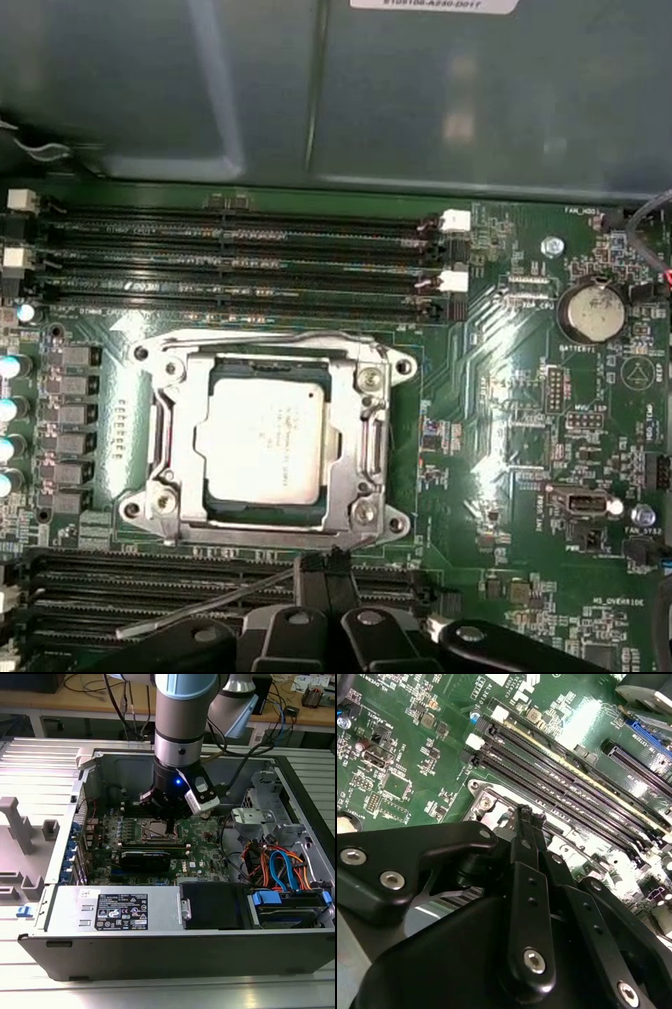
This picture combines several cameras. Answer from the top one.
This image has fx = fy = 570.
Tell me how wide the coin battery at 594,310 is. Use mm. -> 23 mm
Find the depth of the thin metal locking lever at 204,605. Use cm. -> 19.0 cm
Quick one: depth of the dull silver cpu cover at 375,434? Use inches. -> 7.6 in
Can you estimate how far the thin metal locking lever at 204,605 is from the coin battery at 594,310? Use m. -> 0.169 m
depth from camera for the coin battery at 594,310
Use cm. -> 19.7 cm
